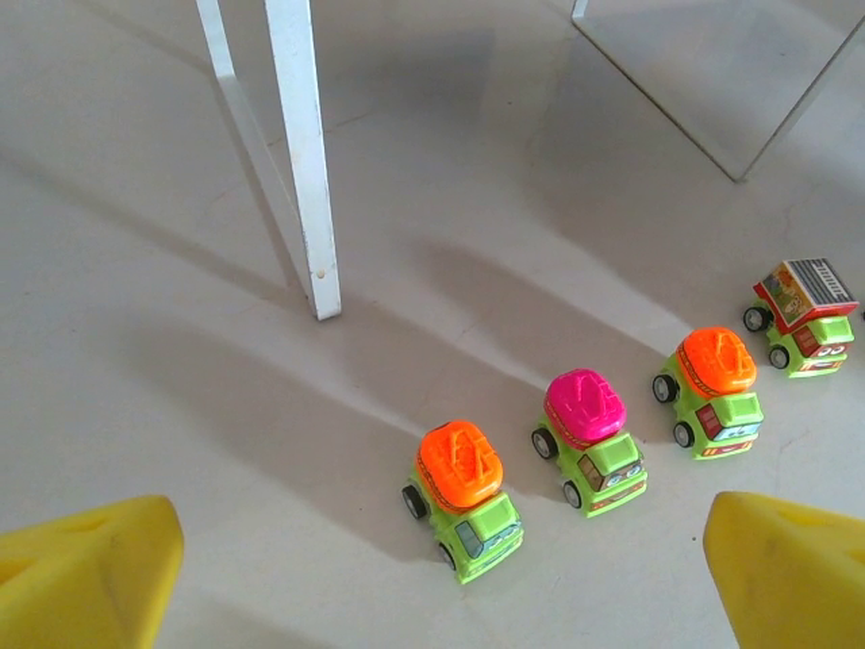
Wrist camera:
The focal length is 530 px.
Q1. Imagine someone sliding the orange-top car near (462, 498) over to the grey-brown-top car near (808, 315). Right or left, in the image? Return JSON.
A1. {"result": "right"}

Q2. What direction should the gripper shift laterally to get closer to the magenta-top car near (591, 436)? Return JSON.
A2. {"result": "right"}

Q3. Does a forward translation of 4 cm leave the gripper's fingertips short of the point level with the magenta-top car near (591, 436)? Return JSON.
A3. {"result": true}

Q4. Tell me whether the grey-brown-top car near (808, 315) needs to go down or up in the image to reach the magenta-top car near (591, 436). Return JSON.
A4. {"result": "down"}

